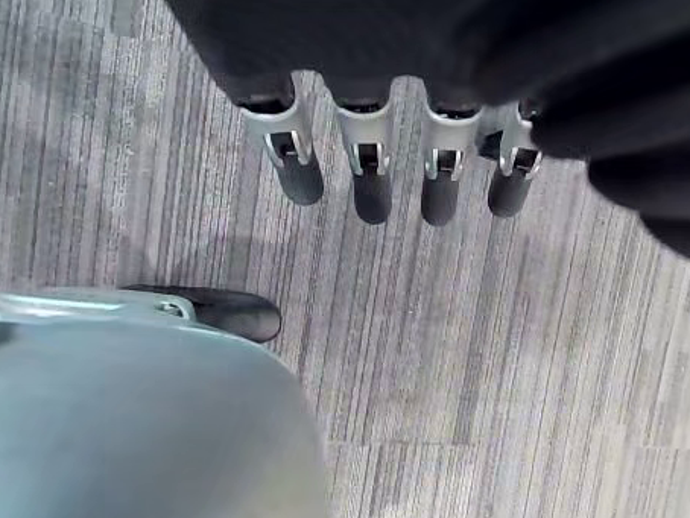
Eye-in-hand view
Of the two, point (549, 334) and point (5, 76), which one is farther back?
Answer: point (549, 334)
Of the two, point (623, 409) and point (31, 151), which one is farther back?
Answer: point (623, 409)
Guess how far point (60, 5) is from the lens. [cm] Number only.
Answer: 56.3
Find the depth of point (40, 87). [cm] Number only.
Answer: 56.0
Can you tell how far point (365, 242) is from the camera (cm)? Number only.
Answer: 64.2
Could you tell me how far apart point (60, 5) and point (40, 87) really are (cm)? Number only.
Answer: 8.6
